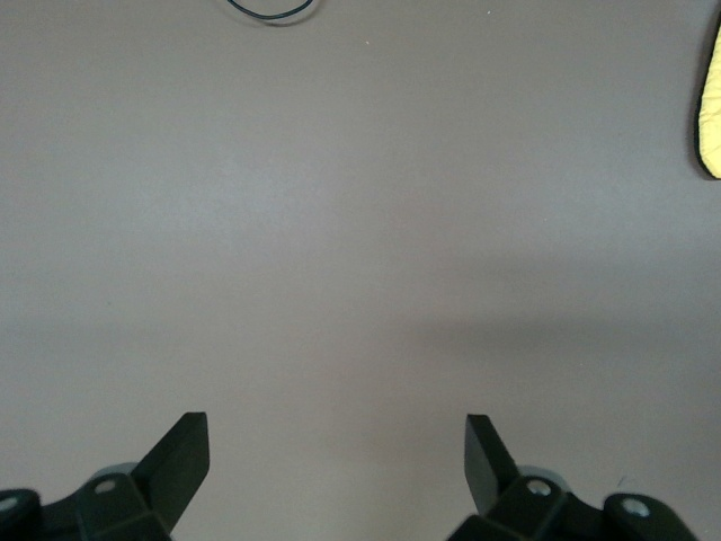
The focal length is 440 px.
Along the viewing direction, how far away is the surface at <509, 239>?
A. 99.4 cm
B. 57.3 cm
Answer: B
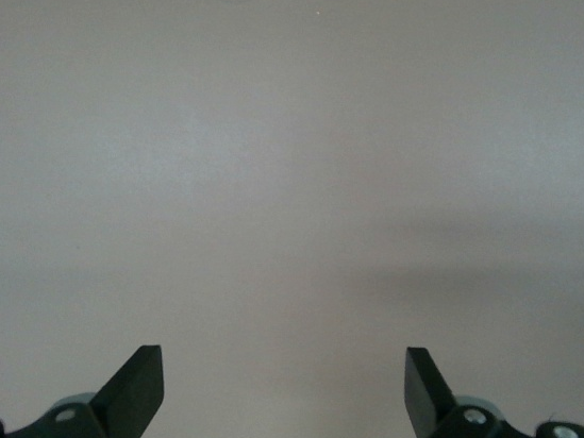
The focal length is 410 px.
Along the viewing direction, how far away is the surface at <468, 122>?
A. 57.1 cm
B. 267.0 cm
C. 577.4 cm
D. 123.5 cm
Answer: A
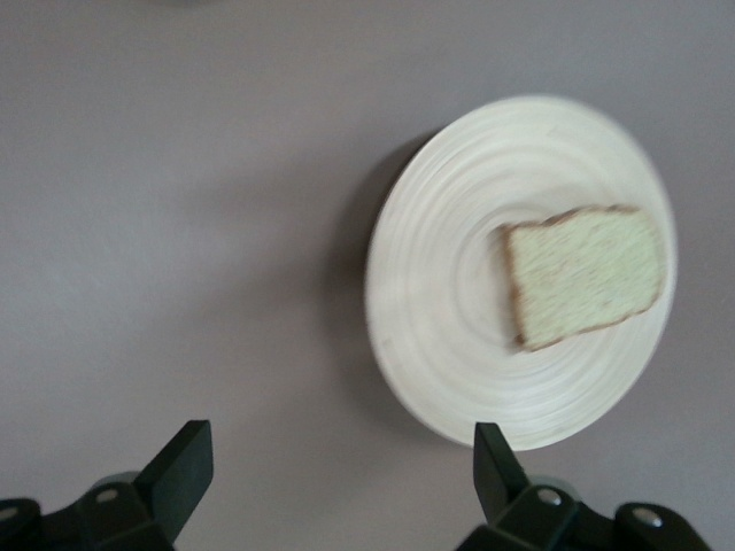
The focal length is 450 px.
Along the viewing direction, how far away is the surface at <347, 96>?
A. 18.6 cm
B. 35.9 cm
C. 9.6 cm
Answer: B
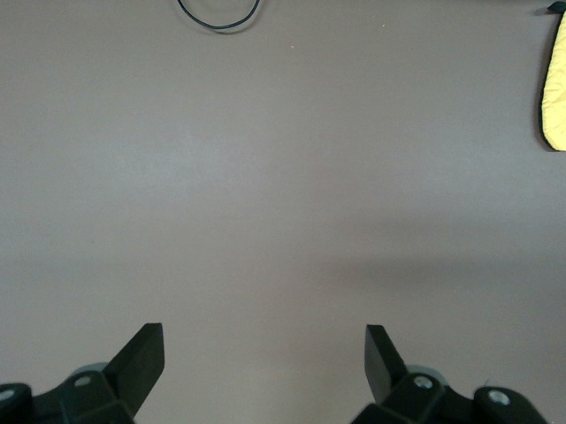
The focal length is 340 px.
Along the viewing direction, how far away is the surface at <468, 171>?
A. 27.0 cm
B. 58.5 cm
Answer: B
